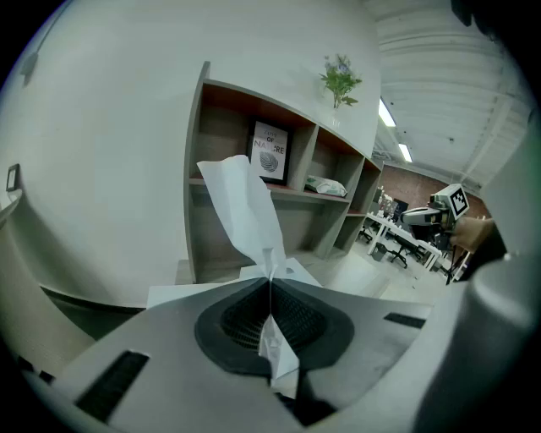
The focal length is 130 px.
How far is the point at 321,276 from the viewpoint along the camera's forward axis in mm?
534

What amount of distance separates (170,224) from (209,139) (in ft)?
1.007

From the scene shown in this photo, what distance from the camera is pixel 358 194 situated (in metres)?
0.703

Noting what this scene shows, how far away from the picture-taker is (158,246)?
384 millimetres

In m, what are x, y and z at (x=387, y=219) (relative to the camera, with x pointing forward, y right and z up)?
(1.988, 2.326, -0.049)

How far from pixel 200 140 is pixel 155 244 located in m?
0.399

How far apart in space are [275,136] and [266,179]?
0.496 feet

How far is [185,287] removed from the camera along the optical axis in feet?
1.104

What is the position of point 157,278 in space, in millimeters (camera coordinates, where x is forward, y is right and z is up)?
(420, -485, -269)

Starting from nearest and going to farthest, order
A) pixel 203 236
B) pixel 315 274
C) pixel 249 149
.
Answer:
1. pixel 249 149
2. pixel 203 236
3. pixel 315 274

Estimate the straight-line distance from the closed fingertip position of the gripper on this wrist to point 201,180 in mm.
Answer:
252

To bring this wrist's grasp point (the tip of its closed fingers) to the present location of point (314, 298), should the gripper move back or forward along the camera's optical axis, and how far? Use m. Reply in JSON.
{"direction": "back", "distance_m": 0.040}

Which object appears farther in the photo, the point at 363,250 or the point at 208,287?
the point at 363,250

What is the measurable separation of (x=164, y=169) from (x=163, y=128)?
0.402 feet

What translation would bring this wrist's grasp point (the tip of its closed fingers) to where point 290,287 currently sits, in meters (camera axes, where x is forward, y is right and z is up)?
(-0.021, 0.008, 0.000)

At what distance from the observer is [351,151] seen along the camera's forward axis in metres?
0.459

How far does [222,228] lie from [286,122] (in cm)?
42.8

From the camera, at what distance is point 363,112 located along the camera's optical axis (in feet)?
1.671

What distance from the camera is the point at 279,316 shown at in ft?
0.303

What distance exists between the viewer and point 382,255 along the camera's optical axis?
1.969 meters

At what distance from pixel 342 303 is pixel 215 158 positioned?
1.400 ft

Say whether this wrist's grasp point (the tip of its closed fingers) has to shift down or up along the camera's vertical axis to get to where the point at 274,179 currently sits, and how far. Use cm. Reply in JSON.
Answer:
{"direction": "up", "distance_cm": 17.9}

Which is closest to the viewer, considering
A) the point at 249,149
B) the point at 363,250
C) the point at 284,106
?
the point at 284,106

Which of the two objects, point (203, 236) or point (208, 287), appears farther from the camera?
point (203, 236)

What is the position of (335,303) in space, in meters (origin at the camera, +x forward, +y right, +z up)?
(0.062, 0.039, -0.051)

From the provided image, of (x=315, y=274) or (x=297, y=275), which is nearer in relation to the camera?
(x=297, y=275)

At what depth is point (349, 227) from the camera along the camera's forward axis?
0.767 meters
